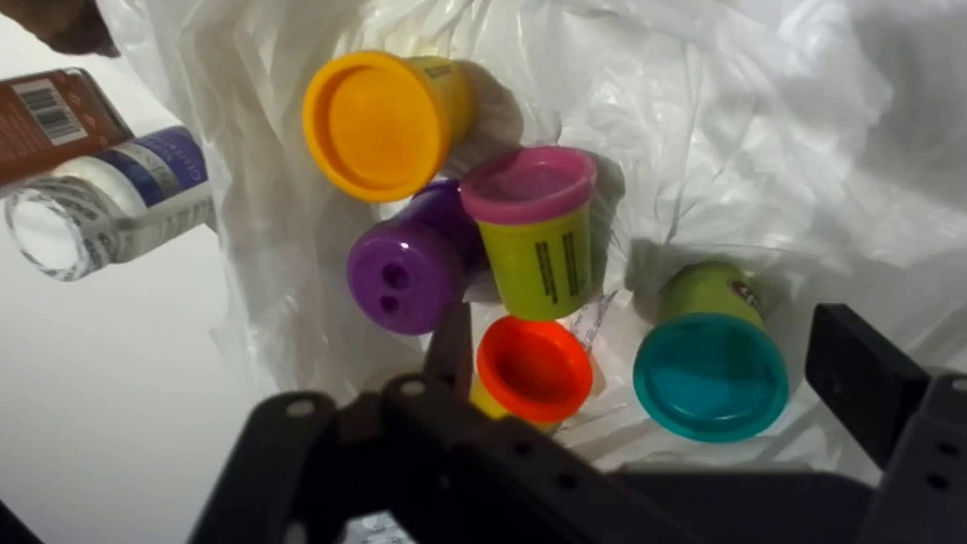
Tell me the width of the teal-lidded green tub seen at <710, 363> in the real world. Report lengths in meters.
Somewhere near 0.050 meters.
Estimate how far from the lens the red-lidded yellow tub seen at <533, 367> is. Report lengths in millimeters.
It's 272 millimeters away.
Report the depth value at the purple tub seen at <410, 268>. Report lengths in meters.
Its depth is about 0.230 meters.
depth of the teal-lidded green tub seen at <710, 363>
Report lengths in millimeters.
Close to 215 millimeters.
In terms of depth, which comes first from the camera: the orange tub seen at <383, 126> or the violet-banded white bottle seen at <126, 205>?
The orange tub is in front.
